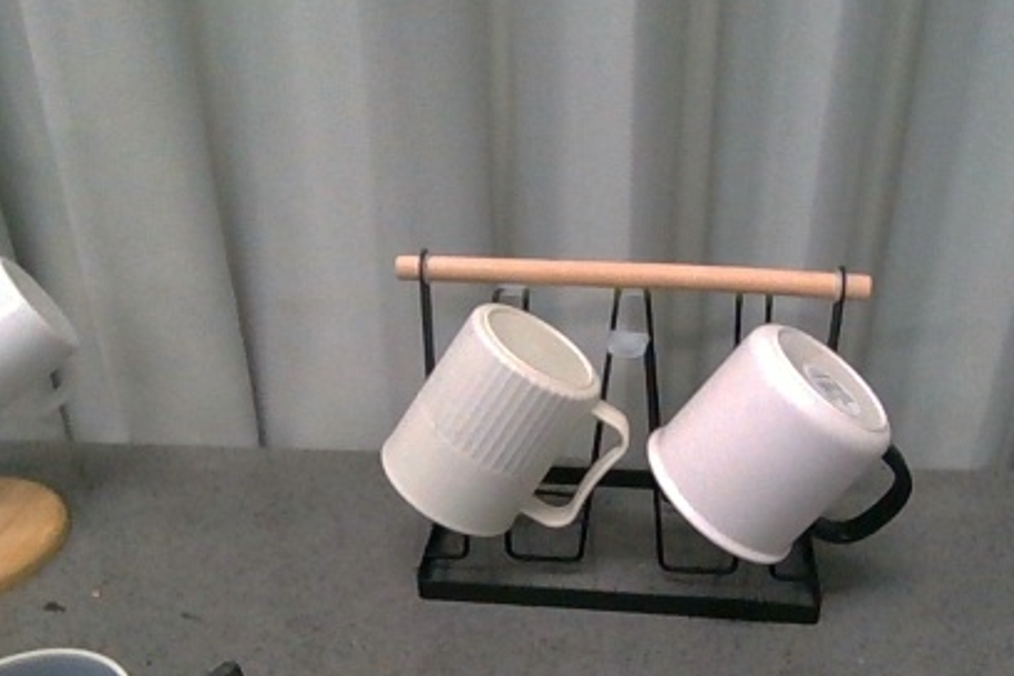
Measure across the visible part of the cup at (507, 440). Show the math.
Physical span ≈ 11.2 cm
Endpoints: (448, 525), (573, 346)
Span in the image = √((573 − 448)² + (525 − 346)²) = 218 px
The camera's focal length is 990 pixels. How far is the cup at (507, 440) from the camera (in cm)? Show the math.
Distance from the camera = focal length × physical span / span in the image = 990 × 11.2 / 218 = 50.9 cm
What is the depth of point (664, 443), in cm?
50.2
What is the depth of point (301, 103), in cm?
58.8
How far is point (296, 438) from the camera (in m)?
0.72
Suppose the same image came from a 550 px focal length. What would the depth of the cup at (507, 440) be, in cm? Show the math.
Distance from the camera = focal length × physical span / span in the image = 550 × 11.2 / 218 = 28.3 cm
